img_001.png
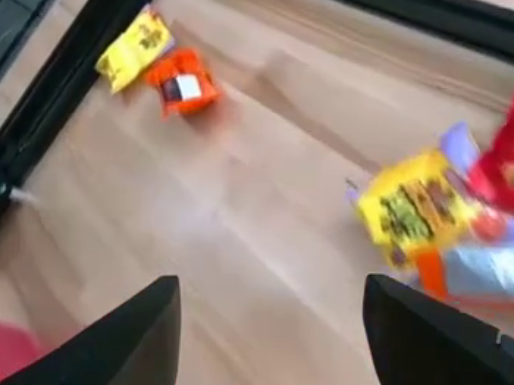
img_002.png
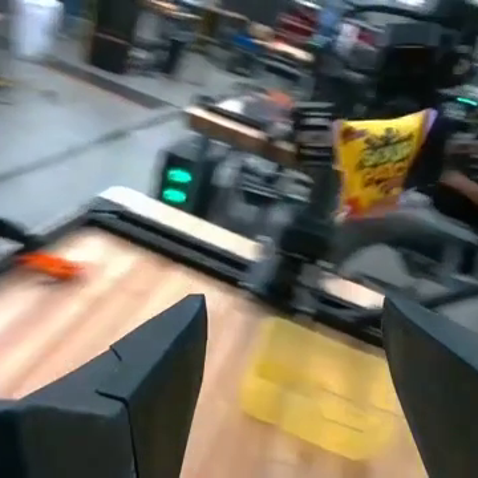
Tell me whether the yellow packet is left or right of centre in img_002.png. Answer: Right
